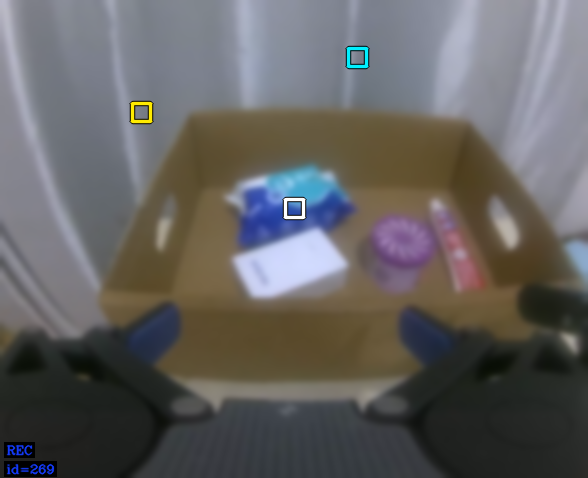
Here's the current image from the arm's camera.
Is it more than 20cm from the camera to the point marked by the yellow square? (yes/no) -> Yes.
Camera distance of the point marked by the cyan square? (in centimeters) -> 44.1cm.
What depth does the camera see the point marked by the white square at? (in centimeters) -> 34.8cm.
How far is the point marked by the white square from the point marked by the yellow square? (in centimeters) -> 33.8cm.
